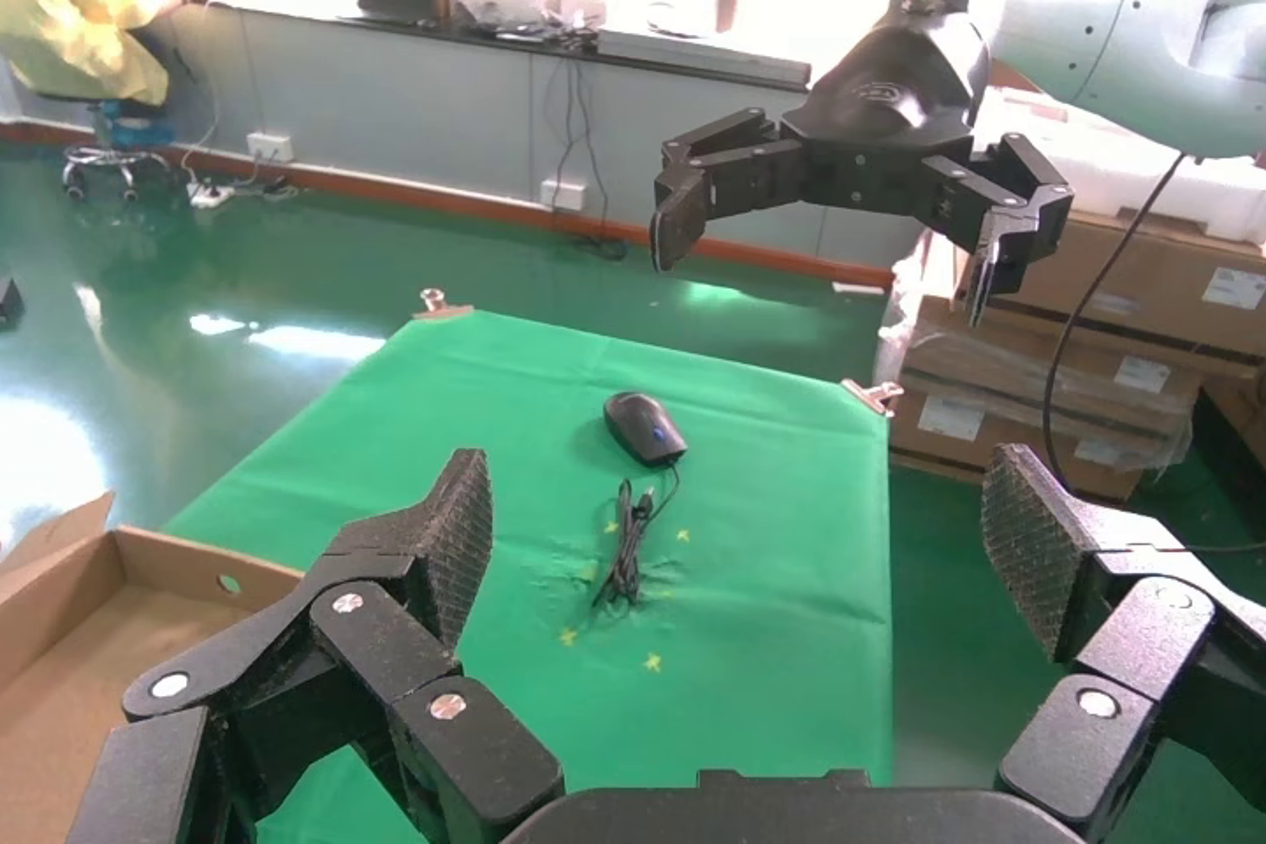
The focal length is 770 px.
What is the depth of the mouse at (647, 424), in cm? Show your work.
Physical size ≈ 6.0 cm
Endpoints: (623, 447), (665, 408)
Size in pixels = √((665 - 623)² + (447 - 408)²) = 57 px
Distance = focal length · physical size / size in pixels = 770 · 6.0 / 57 = 81.1 cm
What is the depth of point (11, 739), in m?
0.459
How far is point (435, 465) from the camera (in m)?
0.726
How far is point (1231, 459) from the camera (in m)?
2.195
